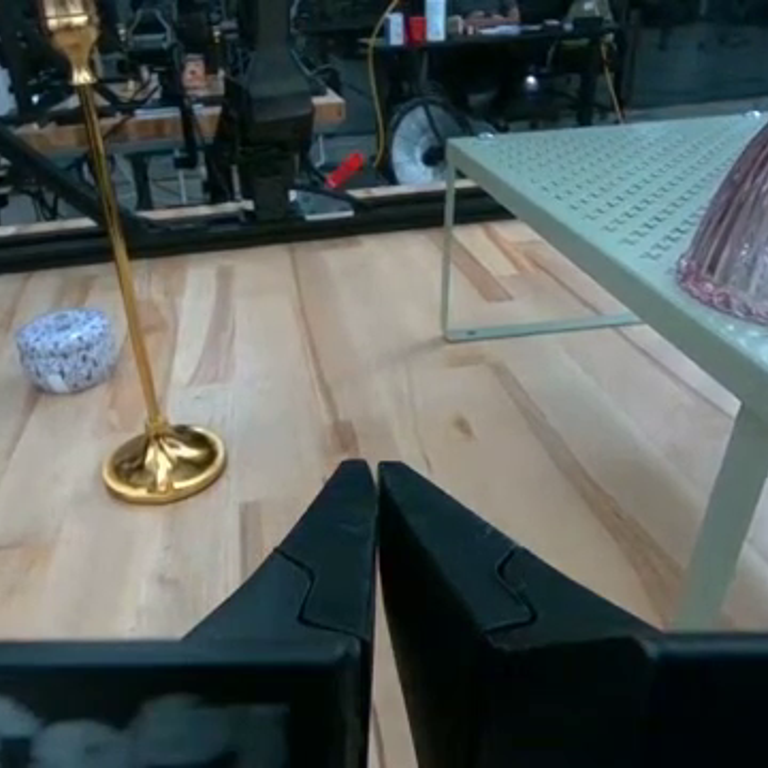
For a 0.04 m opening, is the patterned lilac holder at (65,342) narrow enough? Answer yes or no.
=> no
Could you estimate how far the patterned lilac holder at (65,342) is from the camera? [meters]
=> around 0.443 m
